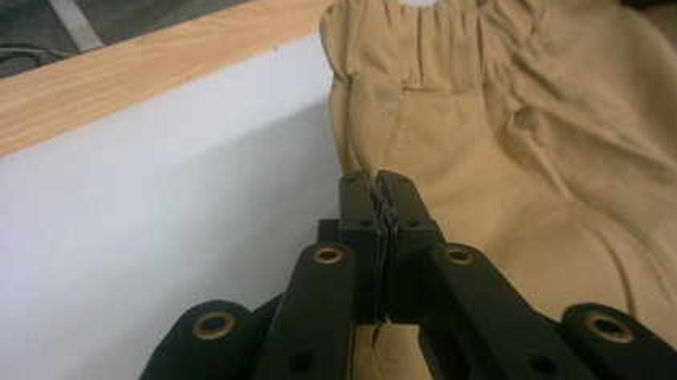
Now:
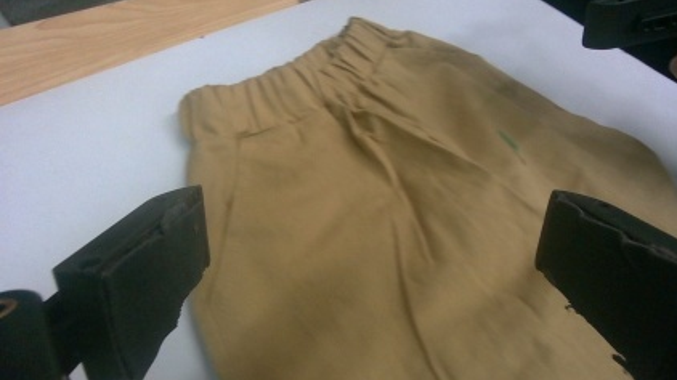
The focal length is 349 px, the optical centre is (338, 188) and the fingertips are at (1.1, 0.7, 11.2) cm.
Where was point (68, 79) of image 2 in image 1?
[161, 88]
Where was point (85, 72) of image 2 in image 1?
[175, 82]
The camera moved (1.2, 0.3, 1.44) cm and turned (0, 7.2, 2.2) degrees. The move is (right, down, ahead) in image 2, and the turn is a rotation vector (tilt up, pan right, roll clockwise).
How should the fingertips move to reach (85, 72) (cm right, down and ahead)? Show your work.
Match in image 1: (175, 82)
Lens distortion: small
With the camera's turn undone = (175, 82) rotated by (0, -7.2, -2.2) degrees = (114, 82)
Parallax in x = 114 - 85 = 29 px
Pixels from centre = 114 - 338 = -224 px
Depth = (focal length * move right - pixels from centre * move ahead) / parallax = (349 * 1.2 - (-224) * 1.44) / 29 = (418.8 - (-322.56)) / 29 = 741.36 / 29 = 25.6 cm
Right of the camera ~ -18.8 cm
Down from the camera ~ -8.6 cm
Offset = (right, down, depth) - fingertips = (-18.8, -8.6, 25.6) - (1.1, 0.7, 11.2) = (-19.9, -9.3, 14.4) cm
Would closing now pinch that exact spot? no
